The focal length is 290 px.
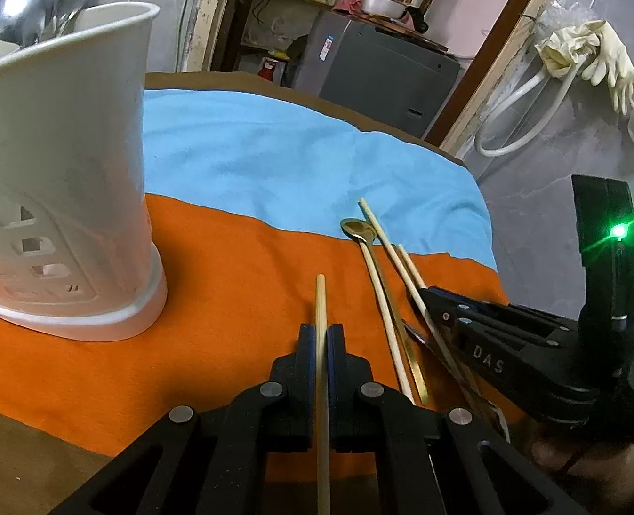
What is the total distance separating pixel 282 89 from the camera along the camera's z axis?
0.313 meters

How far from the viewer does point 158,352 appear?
0.386ft

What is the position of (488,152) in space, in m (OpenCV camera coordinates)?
(0.436, -0.268, 0.610)

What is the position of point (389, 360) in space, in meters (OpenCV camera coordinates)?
(0.042, 0.060, 0.158)

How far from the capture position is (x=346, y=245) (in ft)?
0.674

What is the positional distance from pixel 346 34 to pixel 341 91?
0.222 metres

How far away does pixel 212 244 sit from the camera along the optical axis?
0.164 metres

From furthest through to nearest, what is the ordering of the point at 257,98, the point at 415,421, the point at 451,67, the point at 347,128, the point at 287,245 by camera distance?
the point at 451,67 → the point at 347,128 → the point at 257,98 → the point at 287,245 → the point at 415,421

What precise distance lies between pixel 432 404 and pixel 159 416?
5.86 inches

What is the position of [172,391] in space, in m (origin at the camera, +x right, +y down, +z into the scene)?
(-0.066, 0.061, 0.109)

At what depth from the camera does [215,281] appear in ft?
0.497

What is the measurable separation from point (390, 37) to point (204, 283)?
1004 millimetres

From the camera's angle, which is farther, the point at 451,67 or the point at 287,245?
the point at 451,67

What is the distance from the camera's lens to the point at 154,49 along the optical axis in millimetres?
425

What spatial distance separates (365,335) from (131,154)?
0.147 m

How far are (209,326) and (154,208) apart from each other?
0.084 m

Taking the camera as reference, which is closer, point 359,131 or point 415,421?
point 415,421

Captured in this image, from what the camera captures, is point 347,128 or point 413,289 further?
point 347,128

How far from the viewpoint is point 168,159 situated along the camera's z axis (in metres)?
0.182

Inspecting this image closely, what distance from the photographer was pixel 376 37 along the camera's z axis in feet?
2.413

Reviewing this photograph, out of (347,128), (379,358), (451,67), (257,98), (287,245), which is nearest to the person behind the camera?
(379,358)

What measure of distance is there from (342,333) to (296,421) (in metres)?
0.049

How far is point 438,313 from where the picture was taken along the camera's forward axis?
0.175m
